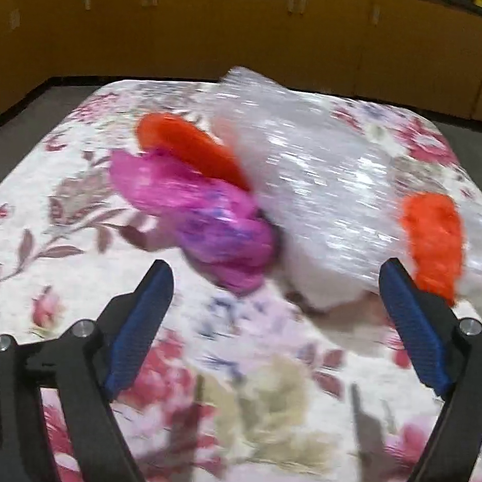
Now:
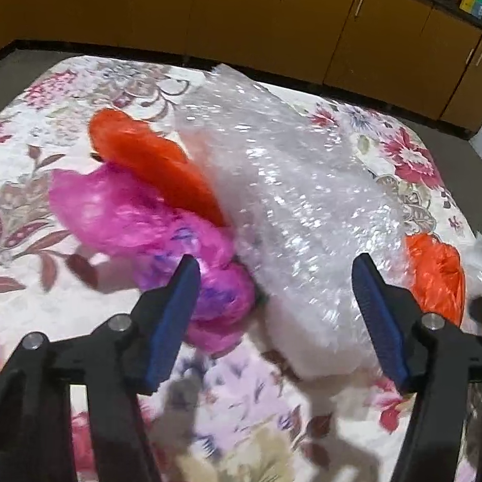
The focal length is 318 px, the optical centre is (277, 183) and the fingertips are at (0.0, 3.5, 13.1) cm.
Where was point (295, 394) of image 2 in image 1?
[311, 329]
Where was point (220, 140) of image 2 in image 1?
[243, 122]
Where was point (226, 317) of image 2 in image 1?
[252, 259]
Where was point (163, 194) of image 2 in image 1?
[198, 168]
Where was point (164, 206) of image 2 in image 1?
[200, 177]
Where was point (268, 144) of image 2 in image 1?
[281, 122]
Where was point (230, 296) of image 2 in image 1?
[255, 241]
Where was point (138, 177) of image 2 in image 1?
[178, 157]
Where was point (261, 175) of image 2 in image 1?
[277, 147]
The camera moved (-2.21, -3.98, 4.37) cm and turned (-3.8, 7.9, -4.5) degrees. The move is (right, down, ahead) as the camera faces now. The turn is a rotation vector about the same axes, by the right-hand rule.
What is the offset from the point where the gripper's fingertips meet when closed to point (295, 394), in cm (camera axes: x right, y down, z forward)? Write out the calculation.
Same point in image 1: (311, 329)
Lens distortion: too large to triangulate
Depth ≈ 15.5 cm
Right of the camera ≈ 1.1 cm
Down from the camera ≈ 12.3 cm
From the fingertips = (right, down, depth) - fingertips = (1.1, 12.3, 15.5) - (0.0, 3.5, 13.1) = (1.1, 8.8, 2.4) cm
Between the fingers? no
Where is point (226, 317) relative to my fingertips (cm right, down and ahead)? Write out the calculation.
Same point in image 1: (252, 259)
Lens distortion: too large to triangulate
Depth ≈ 15.9 cm
Right of the camera ≈ -2.7 cm
Down from the camera ≈ 7.3 cm
From the fingertips = (right, down, depth) - fingertips = (-2.7, 7.3, 15.9) - (0.0, 3.5, 13.1) = (-2.7, 3.8, 2.8) cm
Between the fingers? no
